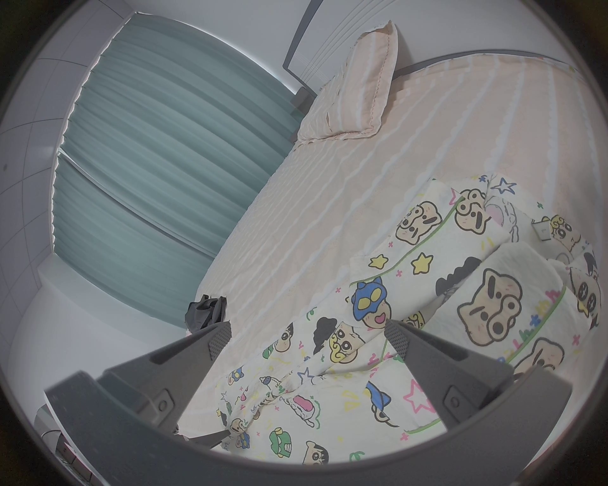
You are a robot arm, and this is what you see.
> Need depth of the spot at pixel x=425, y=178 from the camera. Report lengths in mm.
~183mm
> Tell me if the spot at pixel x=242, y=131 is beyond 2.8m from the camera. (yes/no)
no
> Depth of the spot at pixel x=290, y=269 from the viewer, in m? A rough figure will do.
~0.33m
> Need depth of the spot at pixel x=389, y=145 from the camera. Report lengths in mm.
~274mm
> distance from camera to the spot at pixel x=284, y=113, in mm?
~1206mm
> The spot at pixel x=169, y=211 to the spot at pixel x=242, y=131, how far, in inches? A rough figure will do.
~40in
